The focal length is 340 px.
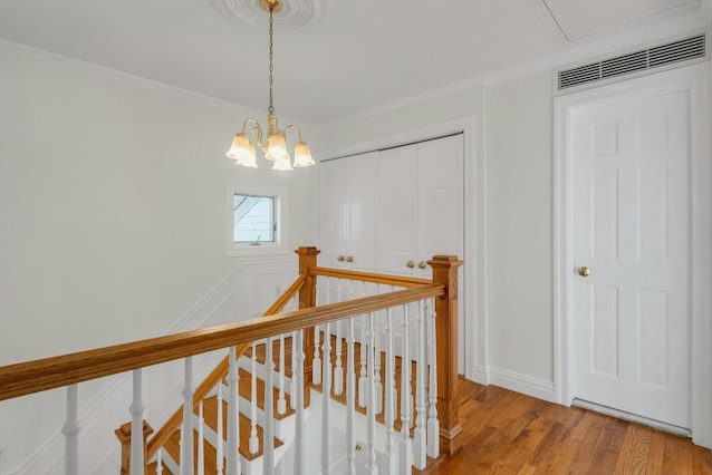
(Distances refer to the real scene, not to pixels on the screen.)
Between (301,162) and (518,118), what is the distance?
1.77 metres

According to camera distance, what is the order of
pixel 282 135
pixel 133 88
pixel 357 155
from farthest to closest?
pixel 357 155, pixel 133 88, pixel 282 135

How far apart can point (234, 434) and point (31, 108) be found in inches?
108

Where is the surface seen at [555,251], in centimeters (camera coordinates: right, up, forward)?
(142, -10, 245)

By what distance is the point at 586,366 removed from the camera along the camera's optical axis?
7.97ft

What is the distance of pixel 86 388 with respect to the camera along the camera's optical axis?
2586 millimetres

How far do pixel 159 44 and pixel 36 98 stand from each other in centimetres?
98

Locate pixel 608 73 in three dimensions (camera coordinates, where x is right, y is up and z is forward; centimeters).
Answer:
(166, 108, 225)

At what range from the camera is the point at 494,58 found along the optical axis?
2.51m

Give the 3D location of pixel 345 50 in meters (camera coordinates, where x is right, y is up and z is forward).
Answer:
(-0.07, 1.31, 2.40)

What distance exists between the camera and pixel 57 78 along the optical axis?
247 cm

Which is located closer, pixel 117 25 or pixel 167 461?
pixel 117 25

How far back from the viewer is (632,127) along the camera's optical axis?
7.34ft

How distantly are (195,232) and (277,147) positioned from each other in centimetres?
186

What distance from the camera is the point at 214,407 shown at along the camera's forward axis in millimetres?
2843

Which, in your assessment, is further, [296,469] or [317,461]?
[317,461]

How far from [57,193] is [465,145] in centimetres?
312

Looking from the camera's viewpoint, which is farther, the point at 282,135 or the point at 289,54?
the point at 289,54

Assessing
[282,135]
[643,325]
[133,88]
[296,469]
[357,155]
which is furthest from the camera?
[357,155]

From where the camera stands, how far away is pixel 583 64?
7.71 feet

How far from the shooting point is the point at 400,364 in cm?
307

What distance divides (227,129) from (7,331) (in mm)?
2282

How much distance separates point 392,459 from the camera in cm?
159
